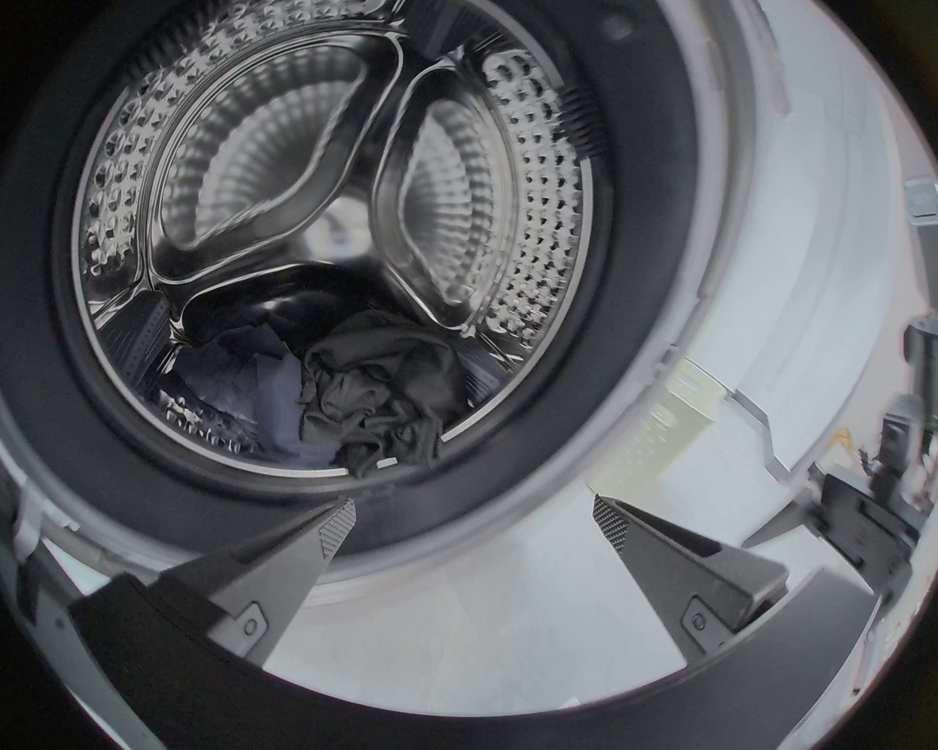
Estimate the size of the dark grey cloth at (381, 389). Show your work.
True span ~ 13.2 cm
Opposite edges: (343, 447), (422, 327)
Span in pixels = sqrt((422 - 343)**2 + (447 - 327)**2) = 144 px
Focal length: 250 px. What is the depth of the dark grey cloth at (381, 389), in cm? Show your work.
Distance = focal length * true span / span in pixels = 250 * 13.2 / 144 = 22.9 cm
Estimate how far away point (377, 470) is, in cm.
19.7
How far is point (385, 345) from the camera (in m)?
0.233
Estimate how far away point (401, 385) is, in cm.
23.9
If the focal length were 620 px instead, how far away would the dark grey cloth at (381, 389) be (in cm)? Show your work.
Distance = focal length * true span / span in pixels = 620 * 13.2 / 144 = 56.8 cm
